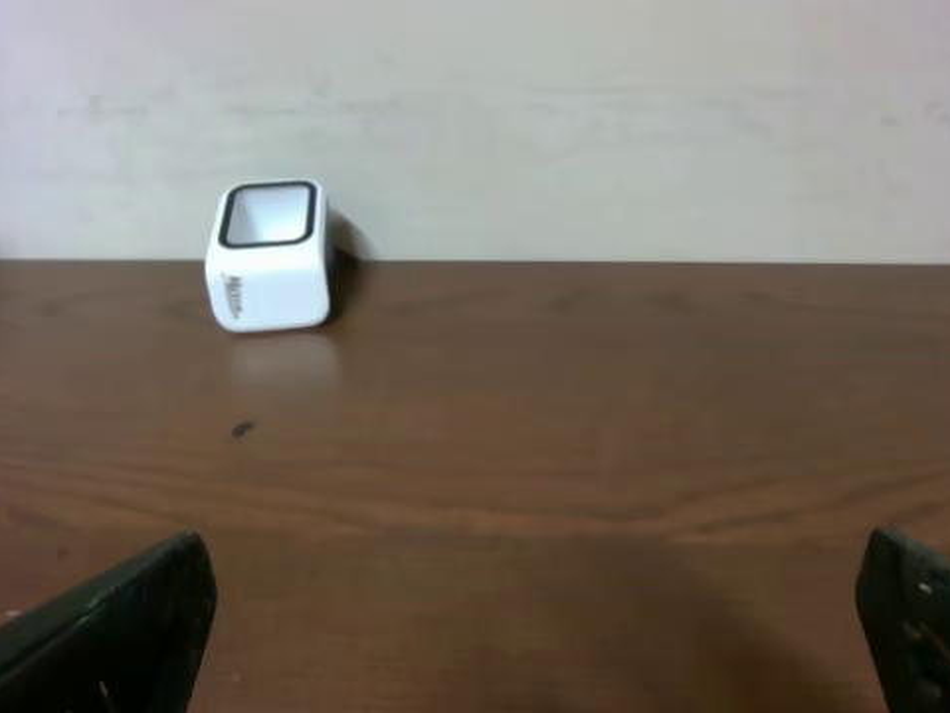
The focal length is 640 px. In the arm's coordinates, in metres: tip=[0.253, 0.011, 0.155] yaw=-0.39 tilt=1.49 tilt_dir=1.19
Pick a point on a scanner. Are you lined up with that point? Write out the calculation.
Scanner: at (270, 252)
Spot straight below the gripper: below the image
Offset right in the image ≈ -0.200 m
Offset up in the image ≈ 0.389 m
Image right, in the arm's axes = (cos(yaw), sin(yaw)) = (cos(-0.39), sin(-0.39)) = (0.925, -0.380)
Image up, in the arm's axes = (-sin(yaw), cos(yaw)) = (0.380, 0.925)
Move = offset right × image right + offset up × image up = -0.200 × (0.925, -0.380) + 0.389 × (0.380, 0.925) = (-0.037, 0.436) m
Goal = tip + move = (0.253, 0.011) + (-0.037, 0.436) = (0.216, 0.447) m
Distance to move = √((-0.037)² + 0.436²) = 0.438 m
Lined up (within 0.02 m)? 0.438 ≥ 0.02, so no
